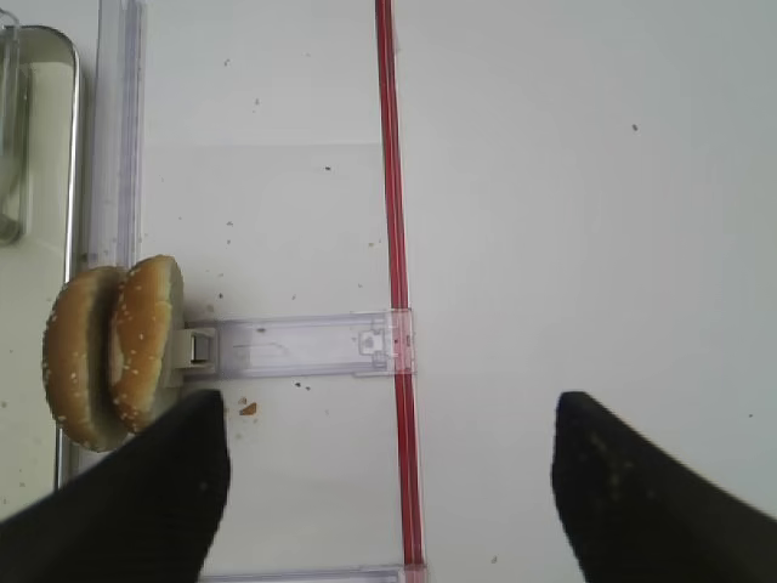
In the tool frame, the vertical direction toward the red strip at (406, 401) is down.
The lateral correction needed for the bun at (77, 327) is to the left.
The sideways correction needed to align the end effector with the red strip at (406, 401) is 10mm to the right.
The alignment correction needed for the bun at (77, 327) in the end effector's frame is 134mm to the left and 42mm down.
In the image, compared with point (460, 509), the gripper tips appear higher.
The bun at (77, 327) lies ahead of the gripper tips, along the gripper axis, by 132mm.
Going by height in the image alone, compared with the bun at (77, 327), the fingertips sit lower.
